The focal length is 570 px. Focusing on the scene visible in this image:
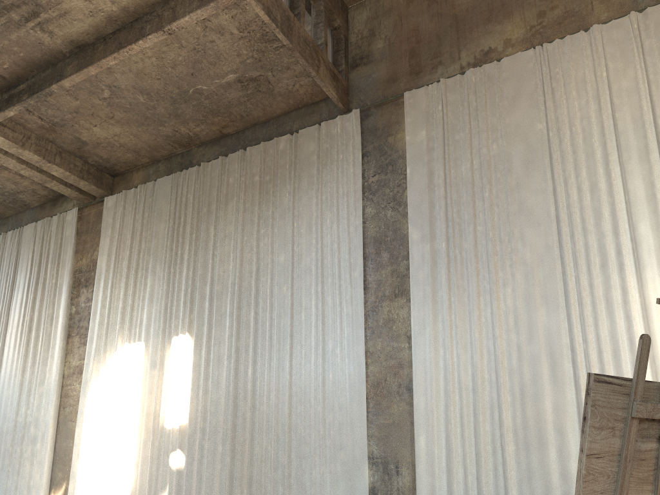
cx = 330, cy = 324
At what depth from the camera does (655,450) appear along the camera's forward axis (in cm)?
182

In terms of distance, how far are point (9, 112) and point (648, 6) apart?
12.4 metres

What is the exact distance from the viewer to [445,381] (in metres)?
9.40

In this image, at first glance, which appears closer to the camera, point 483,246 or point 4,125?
point 483,246

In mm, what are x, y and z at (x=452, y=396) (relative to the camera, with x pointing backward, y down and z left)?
(-9206, 1170, -1996)

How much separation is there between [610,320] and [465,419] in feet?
8.62

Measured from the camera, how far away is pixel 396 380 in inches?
394

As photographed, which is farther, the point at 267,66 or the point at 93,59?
the point at 267,66

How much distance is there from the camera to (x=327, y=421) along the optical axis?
1032cm

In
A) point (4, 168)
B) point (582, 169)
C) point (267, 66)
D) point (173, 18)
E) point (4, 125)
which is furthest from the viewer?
point (4, 168)

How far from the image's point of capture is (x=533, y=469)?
839 centimetres

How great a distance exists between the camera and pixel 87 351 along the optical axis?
46.3ft

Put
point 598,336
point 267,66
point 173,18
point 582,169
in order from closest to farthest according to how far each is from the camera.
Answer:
point 598,336
point 582,169
point 173,18
point 267,66

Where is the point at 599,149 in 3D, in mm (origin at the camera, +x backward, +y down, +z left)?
(-9095, -2808, -4321)

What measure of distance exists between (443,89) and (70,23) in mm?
7001

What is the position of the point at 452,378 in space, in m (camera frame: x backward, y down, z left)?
(-9.28, 0.89, -2.00)

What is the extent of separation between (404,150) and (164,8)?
4983mm

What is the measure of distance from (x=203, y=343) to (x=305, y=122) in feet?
17.7

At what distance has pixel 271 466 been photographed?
35.1ft

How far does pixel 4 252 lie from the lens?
17.1m

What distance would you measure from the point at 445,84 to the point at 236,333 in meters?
6.37

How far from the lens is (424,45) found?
11.5 meters
